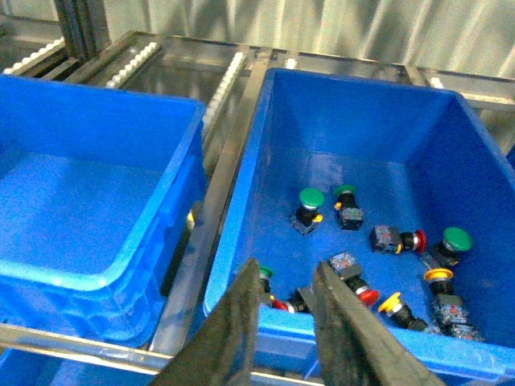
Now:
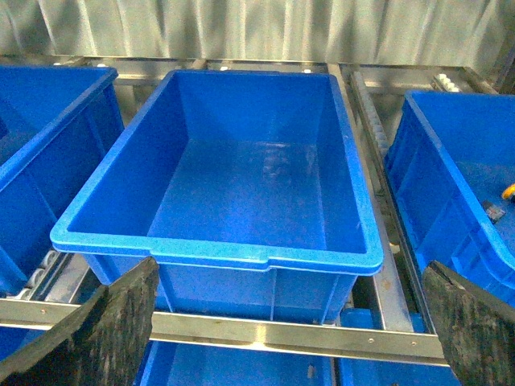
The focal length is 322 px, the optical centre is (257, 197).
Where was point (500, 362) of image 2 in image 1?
on the gripper
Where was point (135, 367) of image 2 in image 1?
on the gripper
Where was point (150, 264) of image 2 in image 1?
on the gripper
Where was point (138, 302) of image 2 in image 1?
on the gripper
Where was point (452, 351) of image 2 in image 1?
on the gripper
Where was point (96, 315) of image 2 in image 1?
on the gripper
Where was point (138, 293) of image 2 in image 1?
on the gripper
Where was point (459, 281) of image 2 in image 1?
on the gripper
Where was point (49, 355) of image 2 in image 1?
on the gripper
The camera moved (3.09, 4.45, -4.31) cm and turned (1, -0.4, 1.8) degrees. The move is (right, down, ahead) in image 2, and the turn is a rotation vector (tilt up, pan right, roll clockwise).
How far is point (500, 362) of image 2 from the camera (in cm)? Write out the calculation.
Same point in image 1: it moves with the camera, so can't triangulate
Depth by eye ≈ 7.2 cm
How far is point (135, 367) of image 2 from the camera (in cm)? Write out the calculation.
Same point in image 1: it moves with the camera, so can't triangulate
Depth by eye ≈ 8.3 cm
